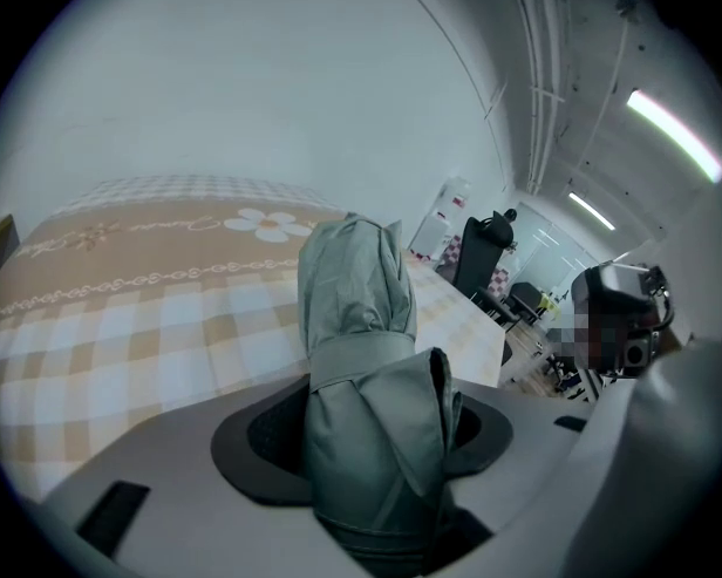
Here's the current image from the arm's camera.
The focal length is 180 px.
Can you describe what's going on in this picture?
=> A gripper's view shows a folded grey-green item in front of a table covered with a beige and white checkered cloth with a flower design. Behind it is a plain pale wall, and off to the right are a black office chair, some equipment and bright ceiling lights.
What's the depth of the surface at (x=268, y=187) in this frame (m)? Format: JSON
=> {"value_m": 0.586}
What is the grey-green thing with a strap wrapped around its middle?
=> It looks like a folded umbrella.
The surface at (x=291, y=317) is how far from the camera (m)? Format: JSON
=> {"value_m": 0.191}
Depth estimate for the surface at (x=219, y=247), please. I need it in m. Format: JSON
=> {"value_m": 0.227}
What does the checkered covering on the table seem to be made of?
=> Fabric or soft plastic
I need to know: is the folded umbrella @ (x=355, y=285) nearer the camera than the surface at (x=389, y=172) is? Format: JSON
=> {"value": true}
